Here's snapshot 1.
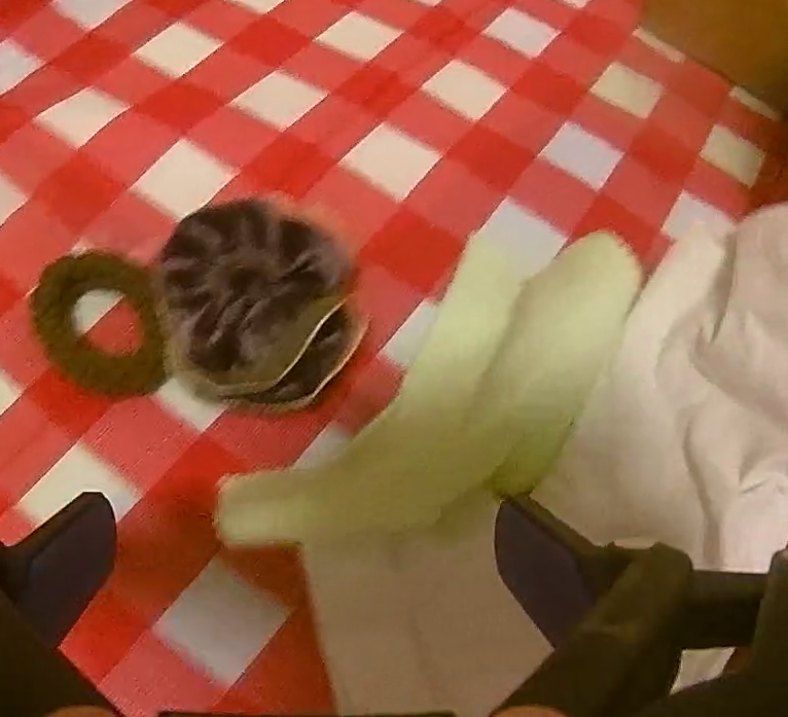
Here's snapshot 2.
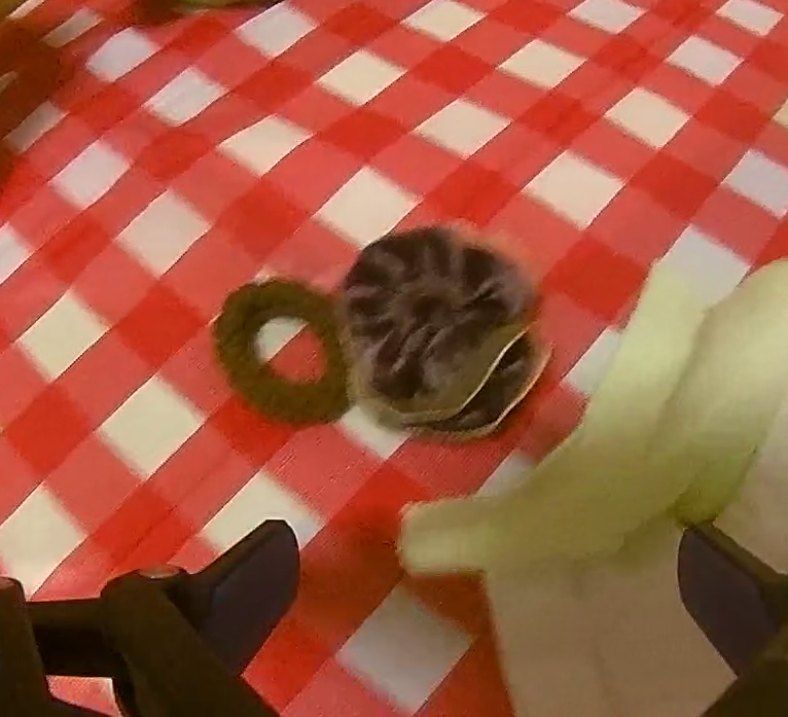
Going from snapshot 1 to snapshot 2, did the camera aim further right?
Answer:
No
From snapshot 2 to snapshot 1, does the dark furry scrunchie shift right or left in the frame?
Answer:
Left
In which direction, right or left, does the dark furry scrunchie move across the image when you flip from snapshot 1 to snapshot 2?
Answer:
Right
